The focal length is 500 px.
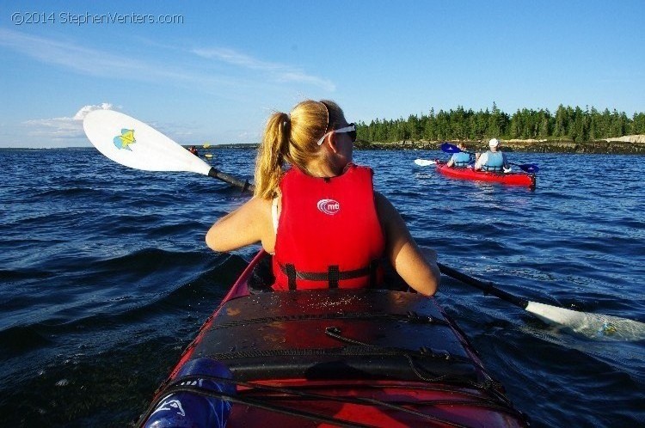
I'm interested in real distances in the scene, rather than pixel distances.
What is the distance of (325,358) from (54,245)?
278 inches

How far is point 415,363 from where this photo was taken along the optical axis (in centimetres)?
195

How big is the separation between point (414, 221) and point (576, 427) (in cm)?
748

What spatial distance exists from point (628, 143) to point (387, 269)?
75540 mm

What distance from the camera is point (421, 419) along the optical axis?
1689 millimetres

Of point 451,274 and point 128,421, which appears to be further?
point 451,274

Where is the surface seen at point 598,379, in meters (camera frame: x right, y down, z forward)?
(2.09, 1.25, 3.78)

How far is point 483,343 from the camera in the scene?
4.45 metres

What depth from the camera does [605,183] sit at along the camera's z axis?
1948cm

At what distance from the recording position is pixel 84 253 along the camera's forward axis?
723cm

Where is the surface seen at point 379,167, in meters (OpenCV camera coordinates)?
(3.87, -3.17, 33.72)

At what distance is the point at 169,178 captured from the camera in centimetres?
2048

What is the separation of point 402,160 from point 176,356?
42125 millimetres

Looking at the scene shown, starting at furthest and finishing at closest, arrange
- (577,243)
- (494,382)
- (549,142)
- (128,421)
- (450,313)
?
(549,142), (577,243), (450,313), (128,421), (494,382)

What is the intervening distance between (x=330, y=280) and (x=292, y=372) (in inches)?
32.1

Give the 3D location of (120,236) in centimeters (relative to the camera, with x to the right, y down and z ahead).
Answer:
(-339, 38, 838)

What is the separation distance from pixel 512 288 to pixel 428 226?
3.90m

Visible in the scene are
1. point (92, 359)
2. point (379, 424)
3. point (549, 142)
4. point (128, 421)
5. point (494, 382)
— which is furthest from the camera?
point (549, 142)

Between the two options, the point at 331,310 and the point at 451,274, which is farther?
the point at 451,274

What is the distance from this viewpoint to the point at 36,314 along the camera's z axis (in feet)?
15.9

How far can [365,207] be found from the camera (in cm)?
251

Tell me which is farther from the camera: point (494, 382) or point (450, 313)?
point (450, 313)

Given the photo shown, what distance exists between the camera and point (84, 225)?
9344 millimetres
